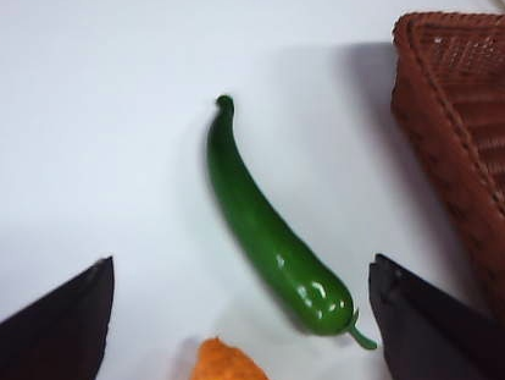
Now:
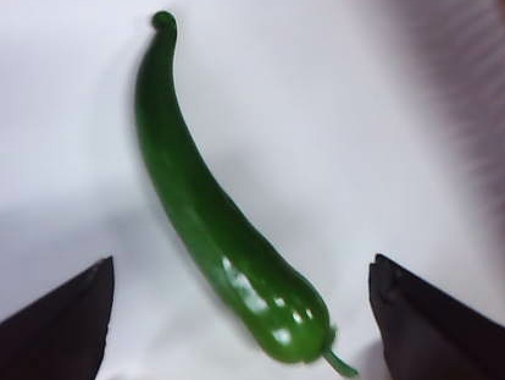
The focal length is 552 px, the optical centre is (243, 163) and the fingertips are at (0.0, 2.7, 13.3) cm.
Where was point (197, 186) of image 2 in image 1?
[256, 202]
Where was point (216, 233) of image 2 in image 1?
[272, 231]
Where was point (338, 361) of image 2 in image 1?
[360, 335]
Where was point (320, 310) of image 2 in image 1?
[345, 298]
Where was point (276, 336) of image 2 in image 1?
[313, 313]
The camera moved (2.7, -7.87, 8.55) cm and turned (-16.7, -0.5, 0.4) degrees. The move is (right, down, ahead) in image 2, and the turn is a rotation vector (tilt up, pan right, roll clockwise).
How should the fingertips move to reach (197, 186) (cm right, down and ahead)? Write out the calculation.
Match in image 1: (256, 202)
Lens distortion: small
With the camera's turn undone = (256, 202) rotated by (16.7, 0.5, -0.4) degrees = (261, 39)
Shift in y = 39 - 186 = -147 px
Pixels from centre = 39 - 163 = -124 px
Depth = (focal length × move down - pixels from centre × move ahead) / shift = (552 × (-7.87) - (-124) × 8.55) / (-147) = (-4344.24 - (-1060.2)) / (-147) = -3284.04 / (-147) = 22.3 cm
Right of the camera = (x - centre x) × depth / focal length = (197 - 243) × 22.3 / 552 = -1.9 cm
Down from the camera = (y - centre y) × depth / focal length = (186 - 163) × 22.3 / 552 = 0.9 cm
From the fingertips = (right, down, depth) - fingertips = (-1.9, 0.9, 22.3) - (0.0, 2.7, 13.3) = (-1.9, -1.8, 9.0) cm
Between the fingers? no
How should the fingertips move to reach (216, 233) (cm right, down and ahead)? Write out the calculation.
Match in image 1: (272, 231)
Lens distortion: small
With the camera's turn undone = (272, 231) rotated by (16.7, 0.5, -0.4) degrees = (277, 69)
Shift in y = 69 - 233 = -164 px
Pixels from centre = 69 - 163 = -94 px
Depth = (focal length × move down - pixels from centre × move ahead) / shift = (552 × (-7.87) - (-94) × 8.55) / (-164) = (-4344.24 - (-803.7)) / (-164) = -3540.54 / (-164) = 21.6 cm
Right of the camera = (x - centre x) × depth / focal length = (216 - 243) × 21.6 / 552 = -1.1 cm
Down from the camera = (y - centre y) × depth / focal length = (233 - 163) × 21.6 / 552 = 2.7 cm
From the fingertips = (right, down, depth) - fingertips = (-1.1, 2.7, 21.6) - (0.0, 2.7, 13.3) = (-1.1, 0.0, 8.3) cm
Between the fingers? no
